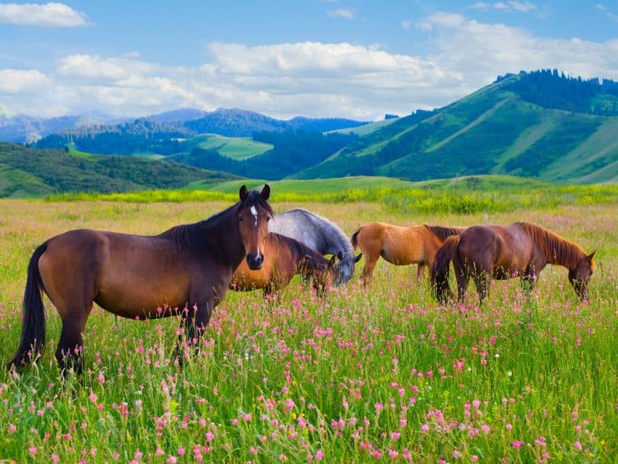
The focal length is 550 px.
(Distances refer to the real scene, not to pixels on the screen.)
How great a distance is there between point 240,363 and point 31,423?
62.0 inches

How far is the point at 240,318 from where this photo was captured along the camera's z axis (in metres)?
6.99

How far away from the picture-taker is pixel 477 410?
332 centimetres

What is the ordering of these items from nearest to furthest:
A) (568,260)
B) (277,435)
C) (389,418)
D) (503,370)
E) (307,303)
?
(277,435) → (389,418) → (503,370) → (307,303) → (568,260)

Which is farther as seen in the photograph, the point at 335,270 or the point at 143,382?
the point at 335,270

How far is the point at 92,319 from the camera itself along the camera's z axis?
7152 mm

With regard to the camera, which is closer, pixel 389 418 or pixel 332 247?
pixel 389 418

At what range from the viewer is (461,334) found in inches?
232

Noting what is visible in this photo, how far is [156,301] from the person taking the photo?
5.55 m

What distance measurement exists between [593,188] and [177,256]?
3993cm

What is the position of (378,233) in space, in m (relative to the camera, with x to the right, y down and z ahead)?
(1.46, 0.02, 11.52)

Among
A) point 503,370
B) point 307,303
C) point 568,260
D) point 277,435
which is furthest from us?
point 568,260

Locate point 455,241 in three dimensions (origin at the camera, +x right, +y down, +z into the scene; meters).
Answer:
(2.27, 0.15, 8.53)

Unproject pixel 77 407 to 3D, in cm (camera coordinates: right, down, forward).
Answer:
(-185, 141, 439)

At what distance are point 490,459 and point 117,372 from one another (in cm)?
359

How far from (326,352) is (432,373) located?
0.90 m

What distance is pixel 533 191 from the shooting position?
122 ft

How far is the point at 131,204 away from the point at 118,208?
422 centimetres

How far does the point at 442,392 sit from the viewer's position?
442cm

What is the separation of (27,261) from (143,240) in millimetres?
8178

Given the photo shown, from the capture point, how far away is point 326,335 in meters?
5.57

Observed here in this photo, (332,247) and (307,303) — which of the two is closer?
(307,303)

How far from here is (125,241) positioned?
5484 millimetres
